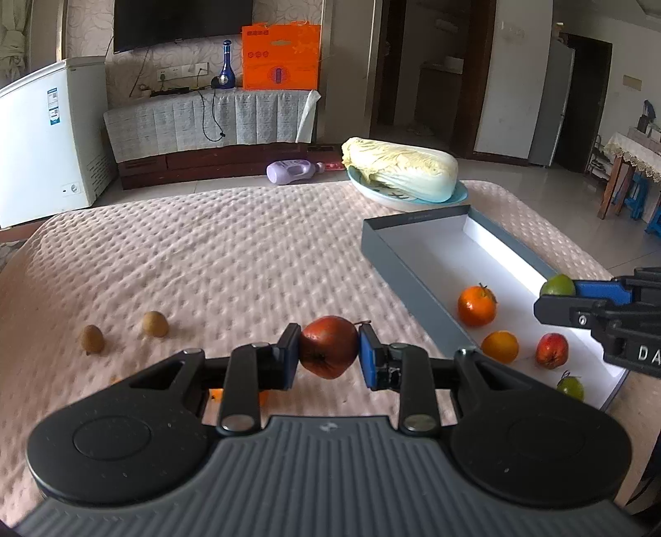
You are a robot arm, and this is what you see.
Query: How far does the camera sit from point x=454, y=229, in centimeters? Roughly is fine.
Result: It's about 40cm away.
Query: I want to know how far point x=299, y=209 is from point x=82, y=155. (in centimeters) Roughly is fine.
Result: 156cm or so.
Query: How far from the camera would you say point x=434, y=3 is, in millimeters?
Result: Point x=434, y=3 sits about 2456mm away.
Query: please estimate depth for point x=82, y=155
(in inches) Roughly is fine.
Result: Maybe 47in.
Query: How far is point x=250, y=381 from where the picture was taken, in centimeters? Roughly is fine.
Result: I'd say 8cm.
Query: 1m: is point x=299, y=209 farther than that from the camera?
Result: No.
